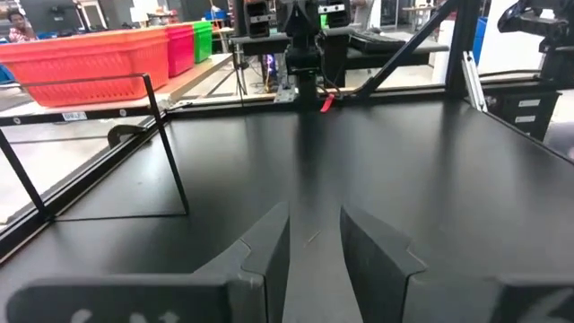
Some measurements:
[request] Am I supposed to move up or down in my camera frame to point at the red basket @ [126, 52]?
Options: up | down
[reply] up
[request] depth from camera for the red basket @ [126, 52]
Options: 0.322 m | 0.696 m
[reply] 0.322 m
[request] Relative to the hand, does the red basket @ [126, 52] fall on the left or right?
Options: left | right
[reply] left
